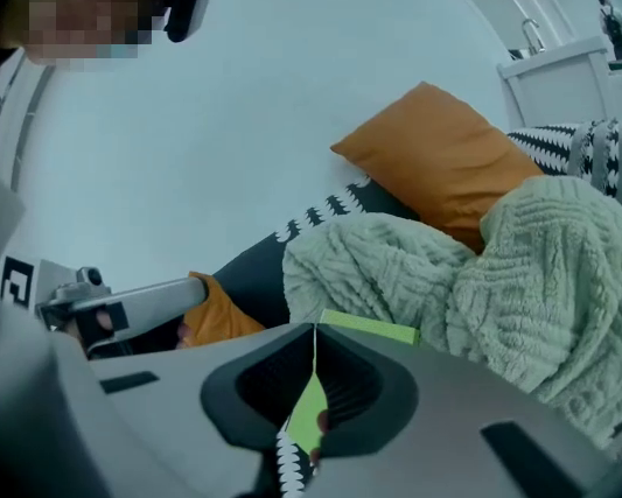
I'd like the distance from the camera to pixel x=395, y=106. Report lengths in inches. Maybe 13.3in.
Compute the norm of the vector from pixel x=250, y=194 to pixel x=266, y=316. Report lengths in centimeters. About 35.1cm, straight-line.
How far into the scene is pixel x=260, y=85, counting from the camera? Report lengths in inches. The camera is 15.0in from pixel x=260, y=85.
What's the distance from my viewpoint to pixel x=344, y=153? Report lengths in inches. Its depth is about 14.9in.
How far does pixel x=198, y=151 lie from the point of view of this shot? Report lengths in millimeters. Maybe 442mm.
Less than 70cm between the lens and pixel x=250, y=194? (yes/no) yes
